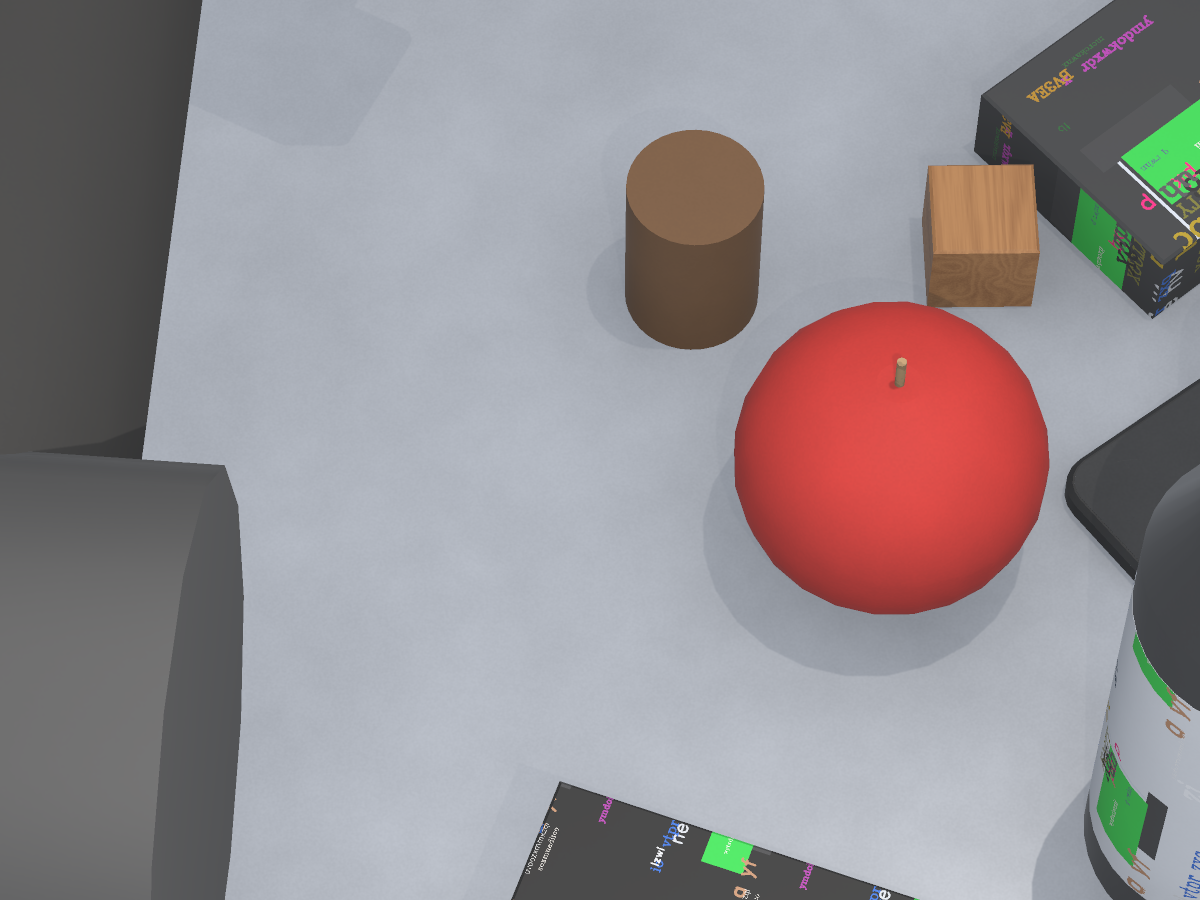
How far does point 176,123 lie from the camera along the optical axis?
2.507 ft

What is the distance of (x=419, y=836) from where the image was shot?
1137 mm

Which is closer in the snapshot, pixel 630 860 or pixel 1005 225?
pixel 630 860

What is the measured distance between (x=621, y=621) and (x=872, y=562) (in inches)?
3.17

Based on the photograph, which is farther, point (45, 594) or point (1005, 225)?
point (1005, 225)

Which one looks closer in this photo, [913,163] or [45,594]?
[45,594]

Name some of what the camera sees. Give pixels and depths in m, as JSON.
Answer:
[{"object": "cube", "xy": [980, 235], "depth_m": 1.195}]

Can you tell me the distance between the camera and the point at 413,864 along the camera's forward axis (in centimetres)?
113.3

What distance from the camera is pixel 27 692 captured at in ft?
2.10

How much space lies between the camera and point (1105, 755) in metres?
1.09

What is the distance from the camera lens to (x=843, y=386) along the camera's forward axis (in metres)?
1.12

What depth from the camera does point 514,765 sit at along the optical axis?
3.765 ft

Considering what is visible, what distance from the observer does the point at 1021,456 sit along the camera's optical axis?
112.5 centimetres

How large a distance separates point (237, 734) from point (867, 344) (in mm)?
422

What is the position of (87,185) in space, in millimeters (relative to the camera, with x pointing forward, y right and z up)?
(728, -83, 43)

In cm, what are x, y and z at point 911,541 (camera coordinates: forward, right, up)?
(111.6, 7.8, -2.3)

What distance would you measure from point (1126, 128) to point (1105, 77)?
1.7 centimetres

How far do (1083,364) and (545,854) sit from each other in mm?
240
